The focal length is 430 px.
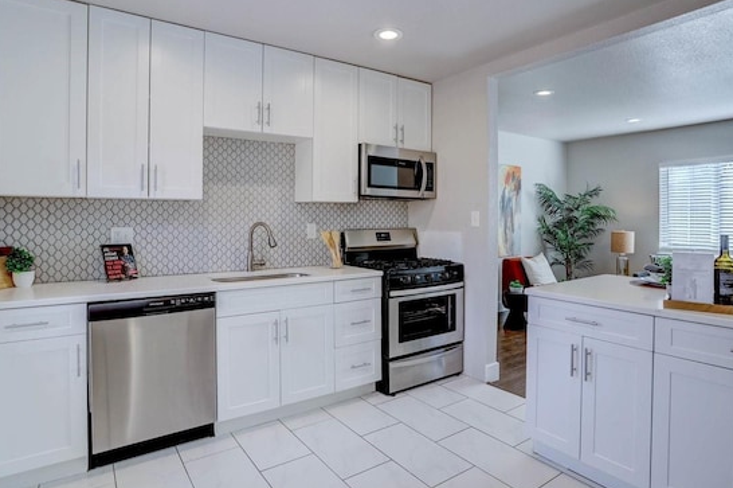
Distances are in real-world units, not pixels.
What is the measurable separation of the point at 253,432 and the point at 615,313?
2.15 m

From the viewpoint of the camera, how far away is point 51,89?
2.37 metres

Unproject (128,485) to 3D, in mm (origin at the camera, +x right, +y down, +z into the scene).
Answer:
(-1145, 1163, 2174)

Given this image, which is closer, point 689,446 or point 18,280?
point 689,446

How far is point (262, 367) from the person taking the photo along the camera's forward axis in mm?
2739

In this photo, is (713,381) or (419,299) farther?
(419,299)

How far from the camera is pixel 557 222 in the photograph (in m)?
6.46

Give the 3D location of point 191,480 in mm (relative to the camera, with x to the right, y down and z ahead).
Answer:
(-860, 1162, 2210)

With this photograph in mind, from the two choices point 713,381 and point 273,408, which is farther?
point 273,408

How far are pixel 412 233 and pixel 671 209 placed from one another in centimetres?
404

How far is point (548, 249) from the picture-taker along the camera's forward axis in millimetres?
6636

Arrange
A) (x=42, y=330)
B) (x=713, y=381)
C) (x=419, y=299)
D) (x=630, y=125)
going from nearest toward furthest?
1. (x=713, y=381)
2. (x=42, y=330)
3. (x=419, y=299)
4. (x=630, y=125)

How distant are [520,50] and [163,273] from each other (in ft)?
9.61

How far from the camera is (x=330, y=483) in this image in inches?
85.2

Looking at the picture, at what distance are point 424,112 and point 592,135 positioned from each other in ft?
12.3

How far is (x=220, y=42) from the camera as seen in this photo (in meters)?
2.81

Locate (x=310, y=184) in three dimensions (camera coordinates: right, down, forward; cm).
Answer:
(-42, -45, 327)

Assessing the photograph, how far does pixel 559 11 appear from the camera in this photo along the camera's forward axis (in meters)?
2.41

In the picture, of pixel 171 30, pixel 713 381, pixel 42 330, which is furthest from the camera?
pixel 171 30

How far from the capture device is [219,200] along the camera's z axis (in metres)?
3.15

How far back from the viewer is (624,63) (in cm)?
334

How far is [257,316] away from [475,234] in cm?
181

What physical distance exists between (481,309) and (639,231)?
13.0 ft
